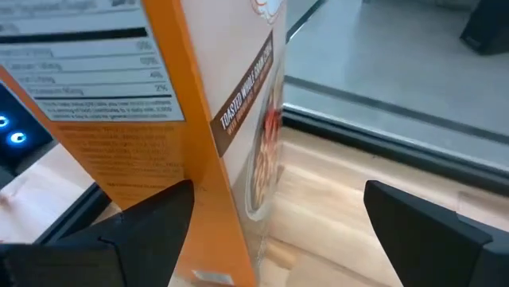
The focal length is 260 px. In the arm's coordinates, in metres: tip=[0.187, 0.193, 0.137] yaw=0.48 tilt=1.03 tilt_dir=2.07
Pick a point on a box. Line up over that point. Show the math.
Box: pixel (159, 119)
Where the gripper would land: (272, 276)
Error right in the image ≈ -0.041 m
Error up in the image ≈ 0.006 m
Image right, in the arm's axes = (cos(yaw), sin(yaw)) = (cos(0.48), sin(0.48)) = (0.887, 0.462)
Image up, in the arm's axes = (-sin(yaw), cos(yaw)) = (-0.462, 0.887)
Move = error right × image right + error up × image up = -0.041 × (0.887, 0.462) + 0.006 × (-0.462, 0.887) = (-0.039, -0.014) m
New position = tip + move = (0.187, 0.193) + (-0.039, -0.014) = (0.148, 0.179) m
Length of the move = √((-0.039)² + (-0.014)²) = 0.041 m
Lined up already (within 0.02 m)? 0.041 ≥ 0.02, so no
